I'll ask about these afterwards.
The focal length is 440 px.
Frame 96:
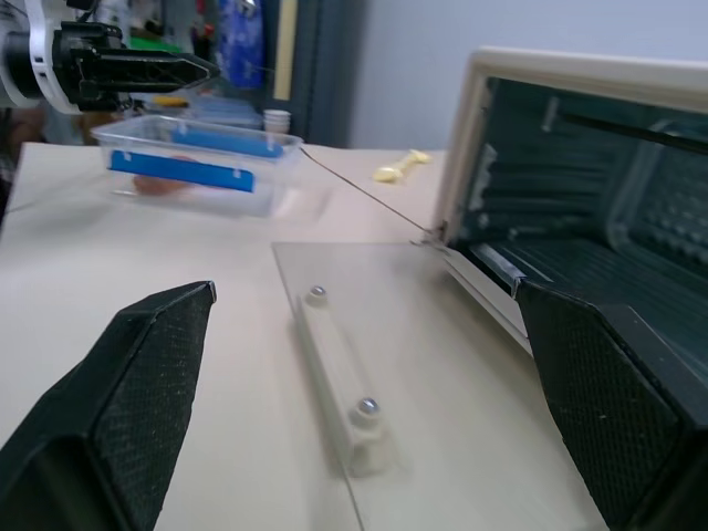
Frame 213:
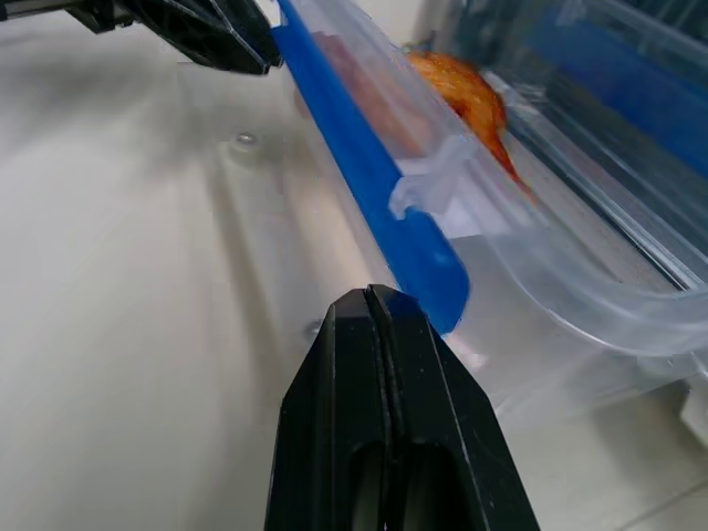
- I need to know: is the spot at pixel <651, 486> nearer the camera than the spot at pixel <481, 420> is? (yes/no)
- No.
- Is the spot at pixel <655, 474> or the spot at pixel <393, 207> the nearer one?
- The spot at pixel <393, 207>.
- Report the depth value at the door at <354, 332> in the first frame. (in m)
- 0.303m.
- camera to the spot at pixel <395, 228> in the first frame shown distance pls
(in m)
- 0.496m.
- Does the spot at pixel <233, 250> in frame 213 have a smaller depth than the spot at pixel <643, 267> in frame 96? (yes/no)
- Yes.
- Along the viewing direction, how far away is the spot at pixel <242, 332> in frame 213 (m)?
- 0.164m.
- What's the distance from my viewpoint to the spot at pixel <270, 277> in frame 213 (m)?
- 0.182m.
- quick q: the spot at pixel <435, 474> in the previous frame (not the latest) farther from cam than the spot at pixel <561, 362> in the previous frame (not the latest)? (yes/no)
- Yes.
